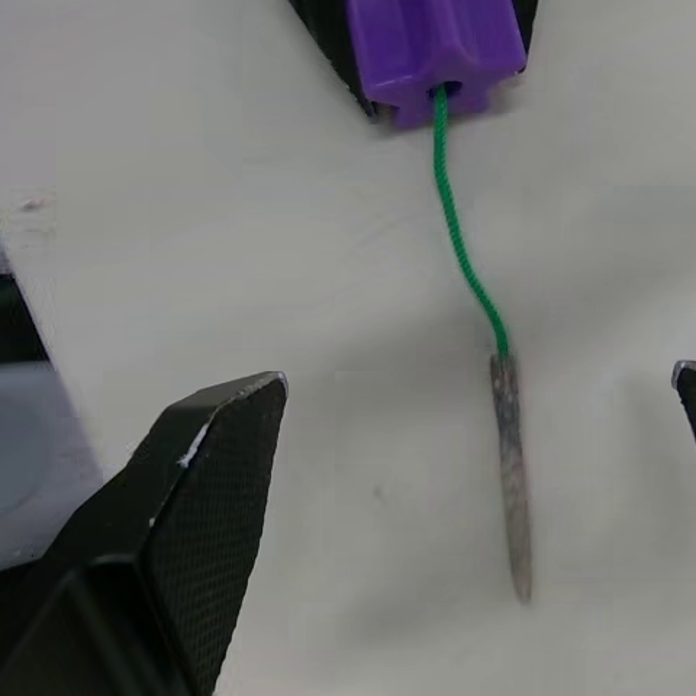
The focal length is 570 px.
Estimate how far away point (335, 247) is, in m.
0.126
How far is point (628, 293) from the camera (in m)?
0.126
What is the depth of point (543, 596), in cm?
11.9
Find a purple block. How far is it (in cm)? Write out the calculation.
Pixel: (413, 44)
Edges: (358, 63), (525, 63)
Span in the image = 525 − 358 = 167 px
Real span ≈ 3.3 cm
Depth = focal length × real span ÷ span in the image = 570 × 3.3 ÷ 167 = 11.3 cm
